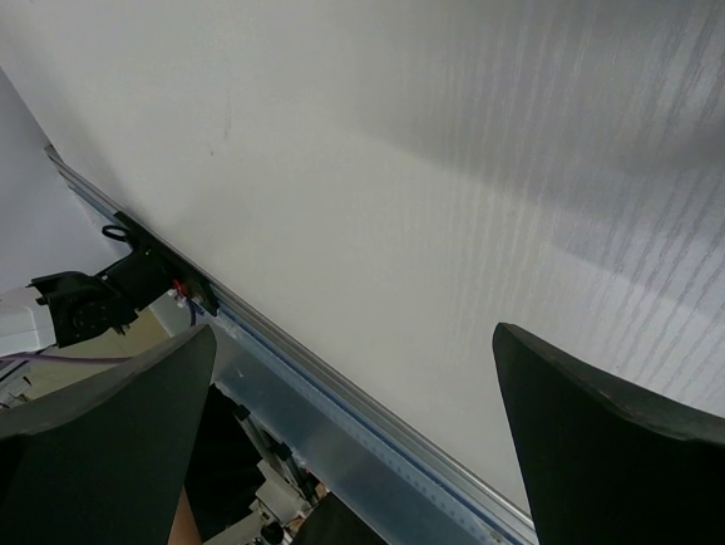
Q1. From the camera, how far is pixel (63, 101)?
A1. 50cm

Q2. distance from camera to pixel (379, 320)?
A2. 31cm

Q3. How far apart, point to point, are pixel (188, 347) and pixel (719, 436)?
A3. 11cm

